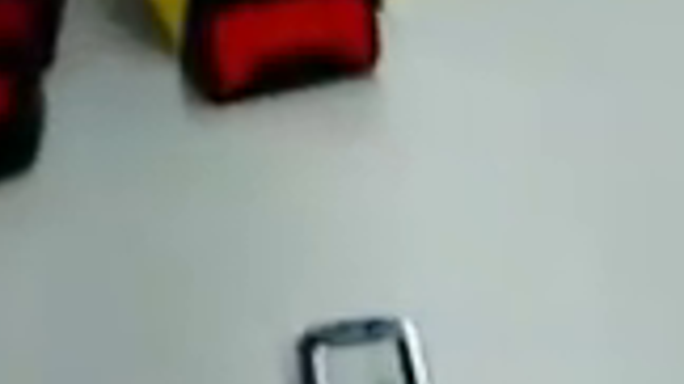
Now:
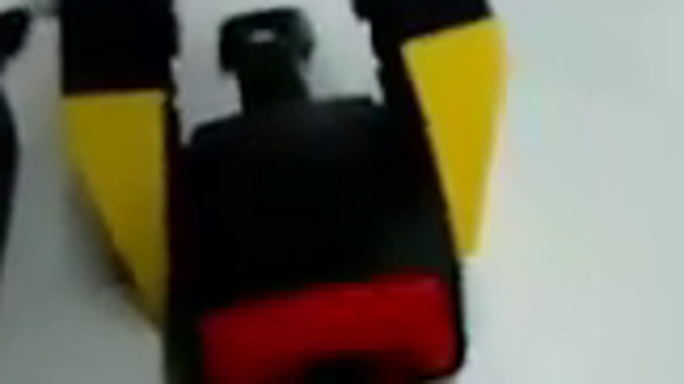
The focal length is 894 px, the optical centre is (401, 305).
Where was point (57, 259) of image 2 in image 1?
[105, 41]
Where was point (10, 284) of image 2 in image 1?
[72, 56]
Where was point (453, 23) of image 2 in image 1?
out of view
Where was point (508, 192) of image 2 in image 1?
out of view
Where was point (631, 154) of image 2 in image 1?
out of view
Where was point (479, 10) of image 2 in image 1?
out of view
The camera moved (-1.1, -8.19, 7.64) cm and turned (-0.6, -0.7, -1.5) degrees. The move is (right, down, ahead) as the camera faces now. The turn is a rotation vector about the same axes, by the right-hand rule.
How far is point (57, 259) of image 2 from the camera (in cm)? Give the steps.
Same point in image 1: (105, 41)
Lens distortion: too large to triangulate
Estimated depth ≈ 19.8 cm
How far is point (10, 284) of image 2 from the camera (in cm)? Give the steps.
Same point in image 1: (72, 56)
Lens distortion: too large to triangulate
Estimated depth ≈ 19.2 cm
